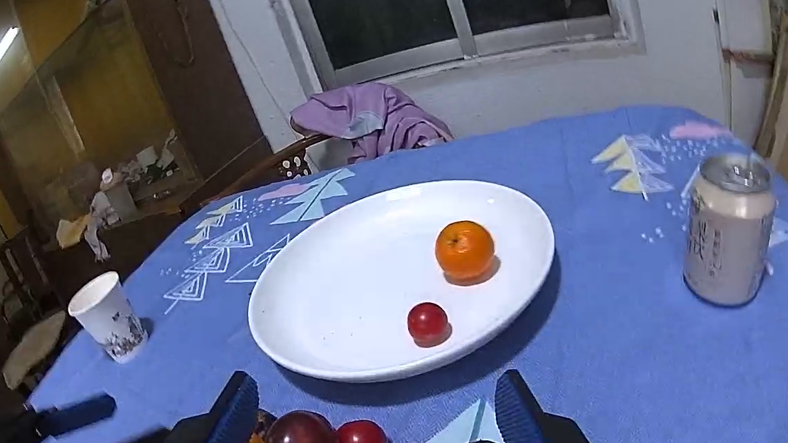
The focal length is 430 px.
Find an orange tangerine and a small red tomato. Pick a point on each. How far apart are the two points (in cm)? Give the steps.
Orange tangerine: at (464, 248), depth ≈ 32.4 cm
Small red tomato: at (426, 323), depth ≈ 28.2 cm
Difference across the image ≈ 6.2 cm
Depth difference = 32.4 - 28.2 = 4.2 cm
Straight-line distance = sqrt(difference across the image^2 + depth difference^2) = sqrt(6.2^2 + 4.2^2) = 7.5 cm
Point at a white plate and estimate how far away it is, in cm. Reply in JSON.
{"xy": [335, 295], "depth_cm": 37.8}
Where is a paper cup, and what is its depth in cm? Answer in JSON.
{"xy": [108, 317], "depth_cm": 38.6}
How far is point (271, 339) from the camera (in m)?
0.32
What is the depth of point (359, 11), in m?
1.35
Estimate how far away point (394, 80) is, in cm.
139.4
